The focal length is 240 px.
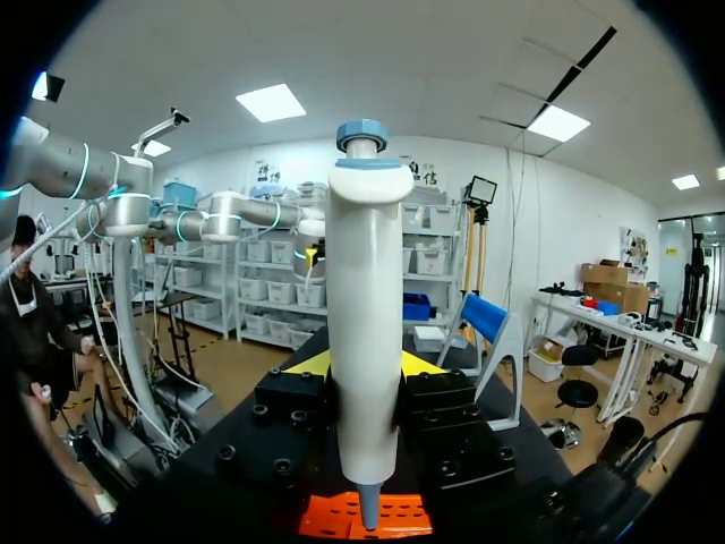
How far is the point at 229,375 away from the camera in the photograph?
5.556 ft

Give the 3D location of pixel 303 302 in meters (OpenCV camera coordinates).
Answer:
(-0.660, 0.376, 2.372)

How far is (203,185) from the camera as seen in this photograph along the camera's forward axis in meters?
3.04

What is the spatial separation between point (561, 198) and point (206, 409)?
13.792 ft

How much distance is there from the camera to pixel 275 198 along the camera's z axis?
7.683 feet

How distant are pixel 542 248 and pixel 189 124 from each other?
4783 mm

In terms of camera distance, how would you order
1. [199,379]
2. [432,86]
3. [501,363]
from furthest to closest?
1. [501,363]
2. [432,86]
3. [199,379]

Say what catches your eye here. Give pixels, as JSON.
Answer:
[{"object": "white pipette", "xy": [365, 340]}]

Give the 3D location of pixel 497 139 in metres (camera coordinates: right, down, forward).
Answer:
(1.614, -1.550, 2.344)

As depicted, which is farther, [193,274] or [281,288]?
[193,274]

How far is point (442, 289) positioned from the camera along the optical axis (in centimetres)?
263.6

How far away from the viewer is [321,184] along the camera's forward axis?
229.0 centimetres

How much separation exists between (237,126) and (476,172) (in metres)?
3.06

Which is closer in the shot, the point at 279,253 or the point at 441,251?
the point at 441,251

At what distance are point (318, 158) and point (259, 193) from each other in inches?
36.44

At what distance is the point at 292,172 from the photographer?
9.364ft

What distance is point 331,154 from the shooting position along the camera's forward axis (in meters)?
2.79

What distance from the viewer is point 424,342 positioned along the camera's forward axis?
0.86m
